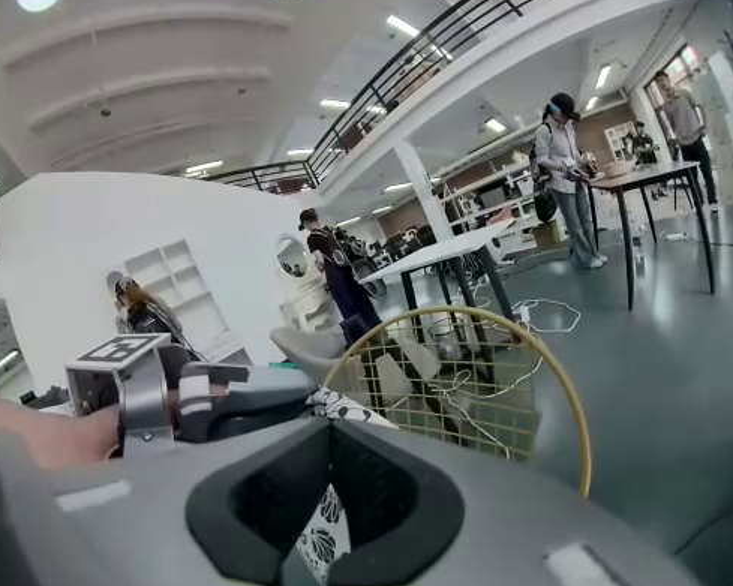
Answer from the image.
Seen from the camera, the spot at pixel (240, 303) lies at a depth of 215.9 cm.
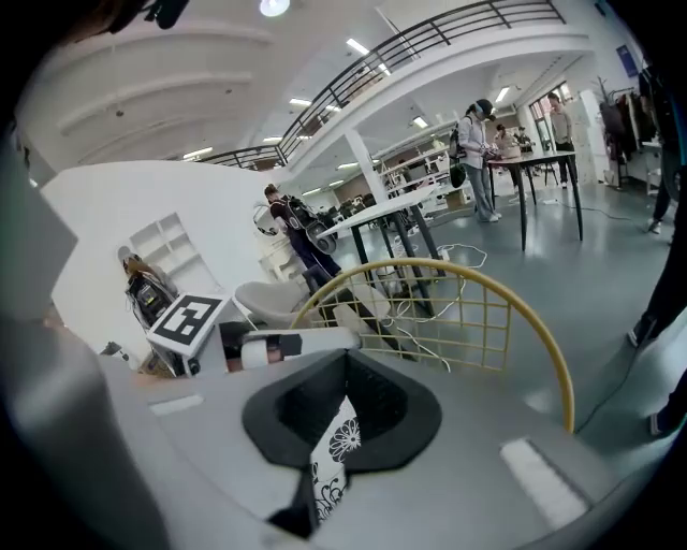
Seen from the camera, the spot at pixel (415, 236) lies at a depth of 220.1 cm.
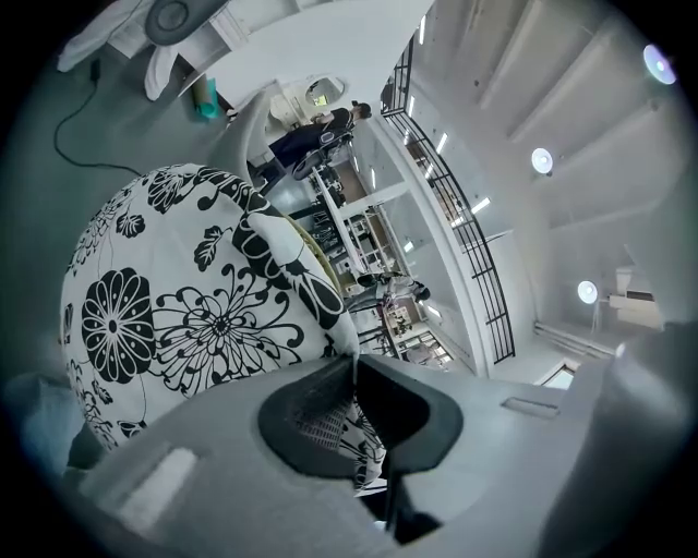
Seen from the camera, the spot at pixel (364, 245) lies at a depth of 357.4 cm.
